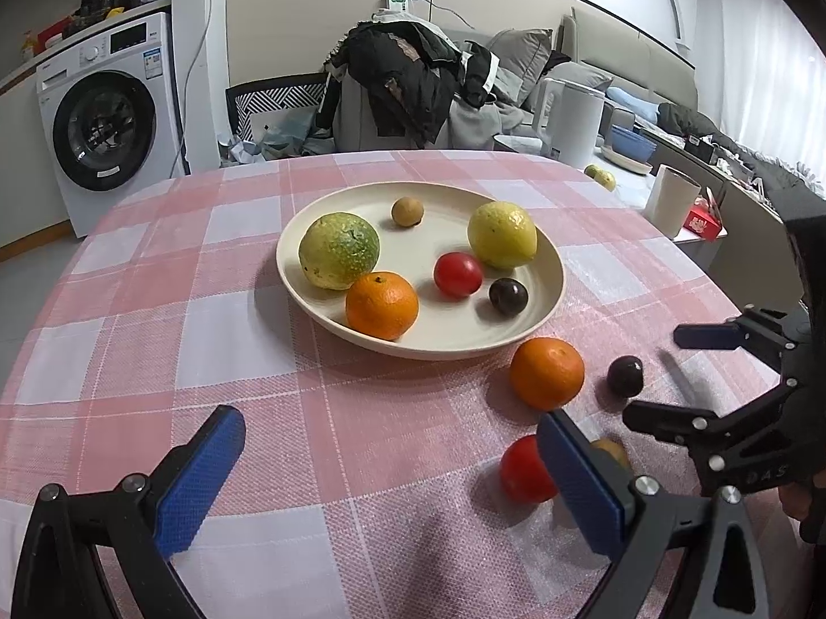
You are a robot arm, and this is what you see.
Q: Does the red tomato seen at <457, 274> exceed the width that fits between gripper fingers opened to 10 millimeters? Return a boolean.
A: true
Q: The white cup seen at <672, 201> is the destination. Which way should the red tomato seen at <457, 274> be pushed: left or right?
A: right
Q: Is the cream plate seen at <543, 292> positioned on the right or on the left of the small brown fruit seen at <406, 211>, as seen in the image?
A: right
